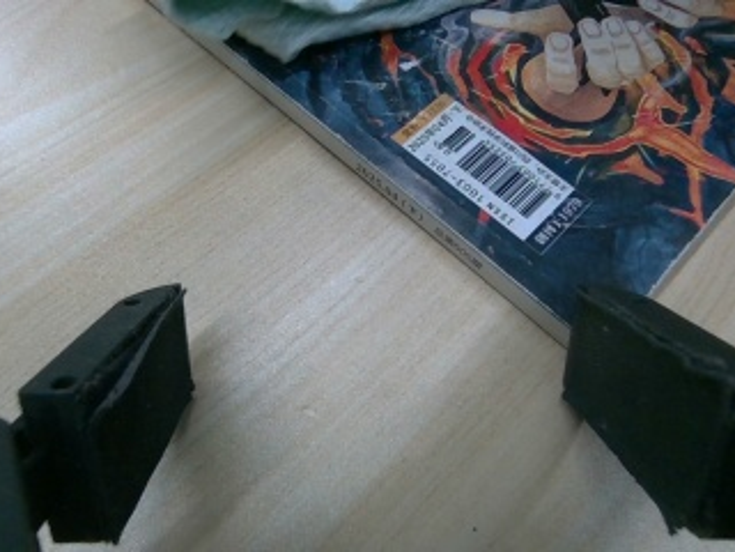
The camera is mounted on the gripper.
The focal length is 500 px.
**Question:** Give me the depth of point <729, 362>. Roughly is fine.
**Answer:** 6 centimetres

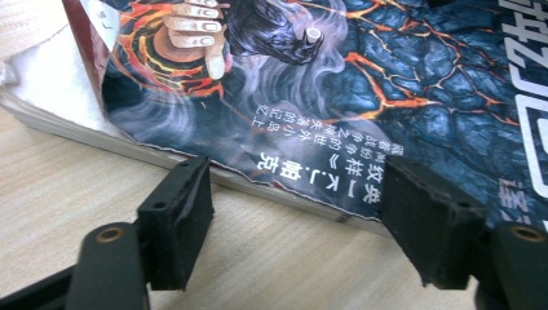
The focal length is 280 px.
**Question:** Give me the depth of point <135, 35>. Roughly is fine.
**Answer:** 13 centimetres

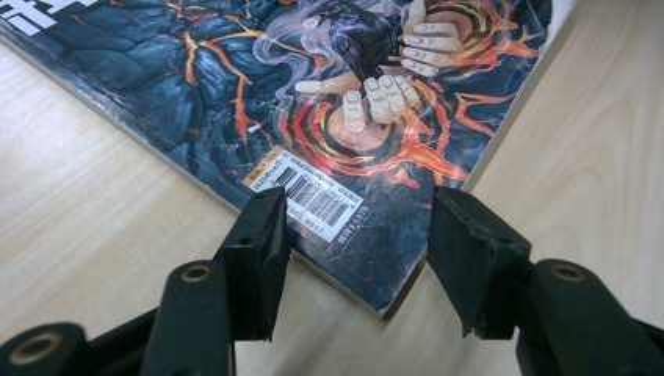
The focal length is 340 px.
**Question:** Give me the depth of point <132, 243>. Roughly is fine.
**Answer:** 12 centimetres

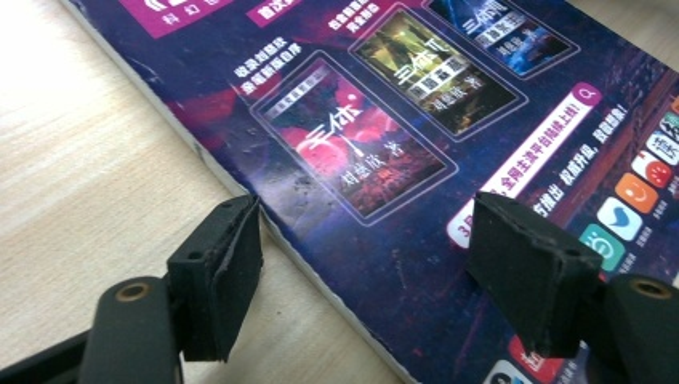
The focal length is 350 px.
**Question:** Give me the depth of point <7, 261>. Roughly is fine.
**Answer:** 10 centimetres

